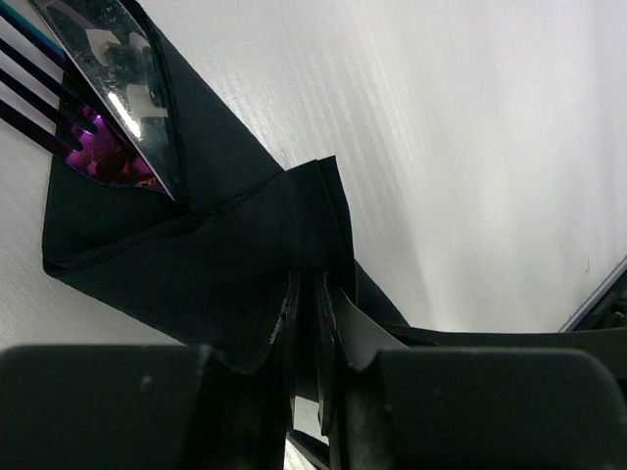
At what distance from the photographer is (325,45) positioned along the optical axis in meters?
0.159

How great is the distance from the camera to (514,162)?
23.9 cm

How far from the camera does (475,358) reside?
0.034 m

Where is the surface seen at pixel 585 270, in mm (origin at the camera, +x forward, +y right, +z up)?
(314, 224, -28)

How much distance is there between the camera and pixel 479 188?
226 millimetres

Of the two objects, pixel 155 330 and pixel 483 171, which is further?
pixel 483 171

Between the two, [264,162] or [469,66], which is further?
[469,66]

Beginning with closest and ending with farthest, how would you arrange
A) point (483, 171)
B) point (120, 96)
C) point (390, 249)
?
point (120, 96), point (390, 249), point (483, 171)

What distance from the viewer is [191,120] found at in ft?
0.434

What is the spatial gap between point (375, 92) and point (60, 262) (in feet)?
0.468

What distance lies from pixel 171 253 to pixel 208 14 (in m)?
0.085

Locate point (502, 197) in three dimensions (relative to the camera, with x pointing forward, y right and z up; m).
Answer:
(0.239, 0.117, 0.025)

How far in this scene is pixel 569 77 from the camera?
254mm

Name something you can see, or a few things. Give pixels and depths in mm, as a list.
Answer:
- dark navy paper napkin (216, 246): 144 mm
- shiny blade (133, 72): 117 mm

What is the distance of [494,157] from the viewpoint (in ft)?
0.748

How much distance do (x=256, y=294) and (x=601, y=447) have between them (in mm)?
135

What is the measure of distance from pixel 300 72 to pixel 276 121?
0.88 inches

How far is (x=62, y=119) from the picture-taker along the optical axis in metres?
0.113
